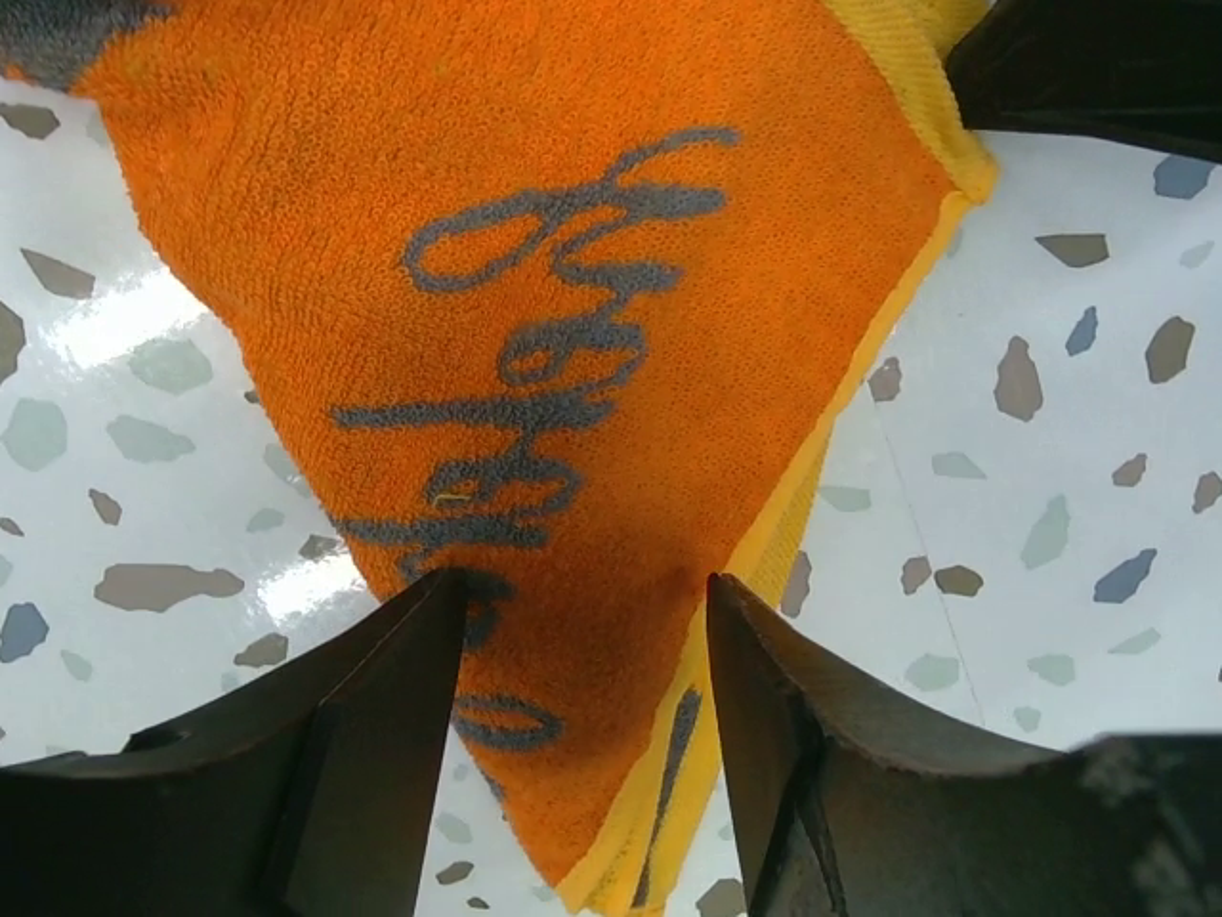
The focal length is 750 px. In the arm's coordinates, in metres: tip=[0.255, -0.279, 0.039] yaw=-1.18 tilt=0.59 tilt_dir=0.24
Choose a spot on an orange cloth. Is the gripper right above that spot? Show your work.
Orange cloth: pixel (558, 272)
Spot straight below the gripper: (581, 585)
Offset right in the image ≈ -0.003 m
Offset up in the image ≈ 0.061 m
Image right, in the arm's axes = (cos(yaw), sin(yaw)) = (cos(-1.18), sin(-1.18)) = (0.381, -0.925)
Image up, in the arm's axes = (-sin(yaw), cos(yaw)) = (0.925, 0.381)
Move = offset right × image right + offset up × image up = -0.003 × (0.381, -0.925) + 0.061 × (0.925, 0.381) = (0.055, 0.026) m
Goal = tip + move = (0.255, -0.279) + (0.055, 0.026) = (0.310, -0.253) m
Length of the move = √(0.055² + 0.026²) = 0.061 m
Lined up (within 0.02 m)? 0.061 ≥ 0.02, so no
